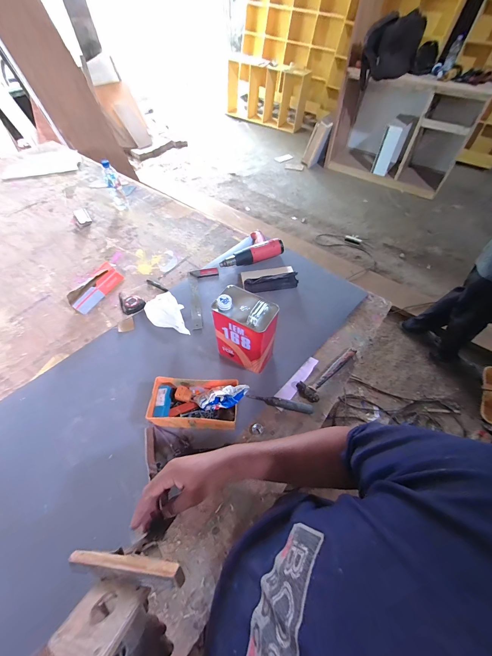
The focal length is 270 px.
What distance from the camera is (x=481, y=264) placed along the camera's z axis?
1.343 metres

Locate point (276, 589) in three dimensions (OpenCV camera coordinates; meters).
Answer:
(0.032, 0.281, 0.288)

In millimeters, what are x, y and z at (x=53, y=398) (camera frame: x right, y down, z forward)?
(-581, 214, 811)

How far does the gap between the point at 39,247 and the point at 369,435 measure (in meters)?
1.562

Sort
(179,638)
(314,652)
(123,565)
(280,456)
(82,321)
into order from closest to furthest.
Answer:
1. (314,652)
2. (123,565)
3. (280,456)
4. (179,638)
5. (82,321)

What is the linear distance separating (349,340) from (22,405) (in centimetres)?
106.6

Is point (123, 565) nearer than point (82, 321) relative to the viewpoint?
Yes

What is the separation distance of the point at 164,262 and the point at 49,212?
0.789 meters

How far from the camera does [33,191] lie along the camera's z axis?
61.29 inches

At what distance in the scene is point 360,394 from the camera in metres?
1.739

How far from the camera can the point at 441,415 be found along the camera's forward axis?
1659 millimetres

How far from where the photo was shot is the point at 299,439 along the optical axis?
458 mm

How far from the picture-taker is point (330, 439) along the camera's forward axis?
449 mm

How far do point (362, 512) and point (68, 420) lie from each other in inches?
32.39

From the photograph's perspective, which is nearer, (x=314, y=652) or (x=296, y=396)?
(x=314, y=652)

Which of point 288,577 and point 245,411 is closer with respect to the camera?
point 288,577

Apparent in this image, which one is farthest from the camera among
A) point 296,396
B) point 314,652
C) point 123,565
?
point 296,396

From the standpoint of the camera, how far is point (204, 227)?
1397 millimetres

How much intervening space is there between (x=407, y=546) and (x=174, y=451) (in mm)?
622

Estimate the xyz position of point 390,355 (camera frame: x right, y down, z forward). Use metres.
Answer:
(1.003, 0.191, 1.868)

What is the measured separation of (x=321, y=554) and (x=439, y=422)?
1.814 meters

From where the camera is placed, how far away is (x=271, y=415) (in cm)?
79.9

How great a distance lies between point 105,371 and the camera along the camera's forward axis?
2.845 ft
